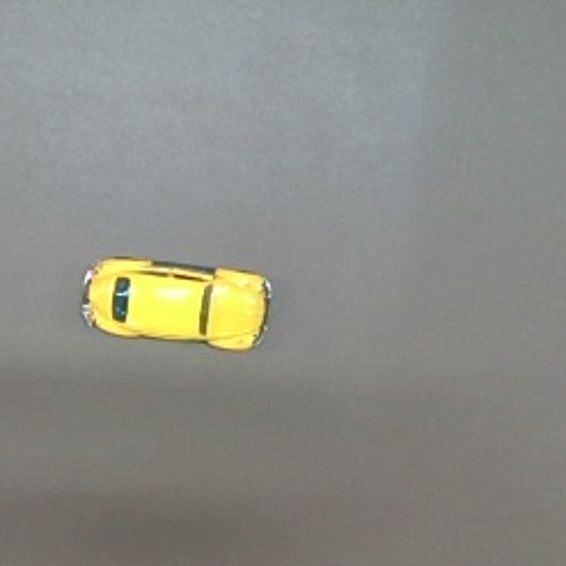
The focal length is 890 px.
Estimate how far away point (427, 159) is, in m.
0.534
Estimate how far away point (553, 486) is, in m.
0.577
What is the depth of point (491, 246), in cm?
54.5
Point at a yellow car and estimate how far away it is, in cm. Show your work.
Position in the image: (134, 299)
Edges: (82, 290), (266, 314)
Size in pixels = sqrt((266 - 82)**2 + (314 - 290)**2) = 186 px
Physical size ~ 11.0 cm
Depth = focal length * physical size / size in pixels = 890 * 11.0 / 186 = 52.6 cm
